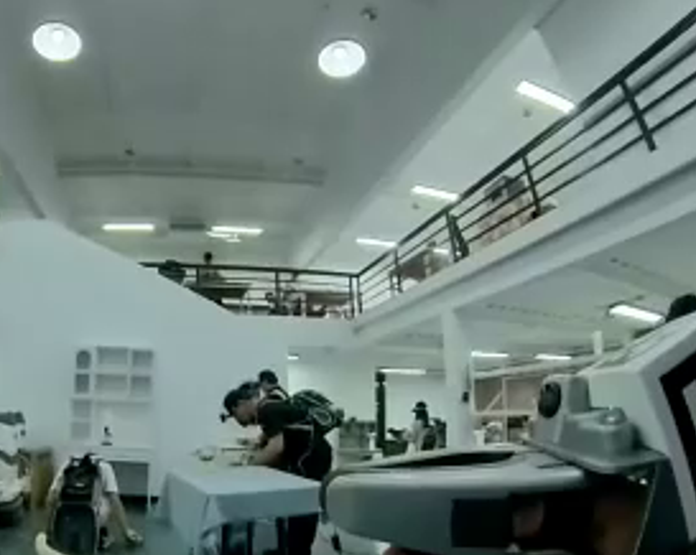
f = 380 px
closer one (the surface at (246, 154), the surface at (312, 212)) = surface at (246, 154)
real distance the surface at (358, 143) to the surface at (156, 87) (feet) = 12.5
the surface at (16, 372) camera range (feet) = 10.9
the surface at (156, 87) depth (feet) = 18.3
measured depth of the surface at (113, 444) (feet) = 11.3
